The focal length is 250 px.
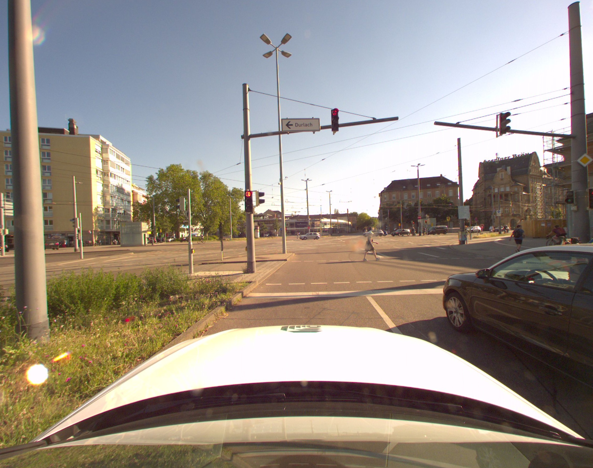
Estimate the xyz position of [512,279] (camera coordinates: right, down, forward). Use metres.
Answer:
(2.51, 0.52, 2.85)

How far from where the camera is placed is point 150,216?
2285 inches

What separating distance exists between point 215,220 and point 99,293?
219 ft

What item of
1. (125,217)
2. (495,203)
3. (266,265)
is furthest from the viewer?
(495,203)

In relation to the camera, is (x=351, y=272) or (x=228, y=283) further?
(x=351, y=272)

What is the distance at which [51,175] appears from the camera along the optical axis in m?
49.6

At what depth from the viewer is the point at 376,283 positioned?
732cm

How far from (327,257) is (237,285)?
928 cm

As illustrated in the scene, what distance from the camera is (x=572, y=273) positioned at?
224cm

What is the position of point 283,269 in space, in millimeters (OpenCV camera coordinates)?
(-532, 1467, 10294)

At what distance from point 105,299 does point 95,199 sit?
62.6 m

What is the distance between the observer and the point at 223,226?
79.6m

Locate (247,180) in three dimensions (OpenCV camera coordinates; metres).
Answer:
(-1.88, -2.05, 9.49)

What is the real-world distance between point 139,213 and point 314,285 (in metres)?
63.8

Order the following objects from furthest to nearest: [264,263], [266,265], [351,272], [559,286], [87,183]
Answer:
1. [87,183]
2. [264,263]
3. [266,265]
4. [351,272]
5. [559,286]

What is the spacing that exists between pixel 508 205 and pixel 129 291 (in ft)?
330

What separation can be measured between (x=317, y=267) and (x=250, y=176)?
15.4 ft

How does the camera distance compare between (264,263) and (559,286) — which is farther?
(264,263)

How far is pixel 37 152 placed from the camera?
11.3 ft

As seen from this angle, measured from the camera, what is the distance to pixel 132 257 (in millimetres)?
19681

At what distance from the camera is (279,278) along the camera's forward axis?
27.4 feet

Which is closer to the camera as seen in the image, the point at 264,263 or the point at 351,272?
the point at 351,272

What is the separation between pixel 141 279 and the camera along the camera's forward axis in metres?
5.65
